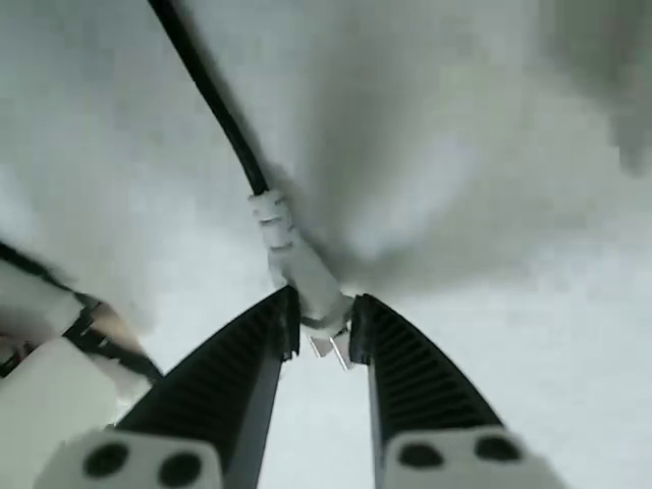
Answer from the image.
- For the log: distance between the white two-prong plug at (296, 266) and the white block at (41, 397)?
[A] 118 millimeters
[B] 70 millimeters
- A
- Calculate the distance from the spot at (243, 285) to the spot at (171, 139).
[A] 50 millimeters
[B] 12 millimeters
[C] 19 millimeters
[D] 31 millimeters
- A
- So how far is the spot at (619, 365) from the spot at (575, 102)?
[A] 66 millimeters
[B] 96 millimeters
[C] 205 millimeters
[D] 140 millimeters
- A
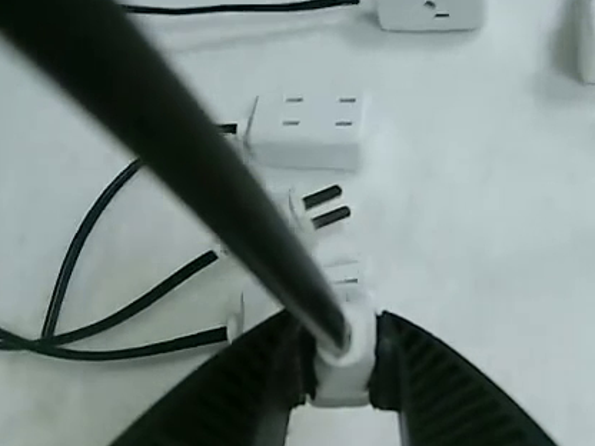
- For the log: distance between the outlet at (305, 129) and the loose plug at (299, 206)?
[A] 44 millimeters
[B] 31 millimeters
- B
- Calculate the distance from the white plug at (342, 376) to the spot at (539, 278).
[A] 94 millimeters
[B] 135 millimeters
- B
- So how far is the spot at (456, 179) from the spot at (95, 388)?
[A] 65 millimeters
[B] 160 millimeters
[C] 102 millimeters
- B
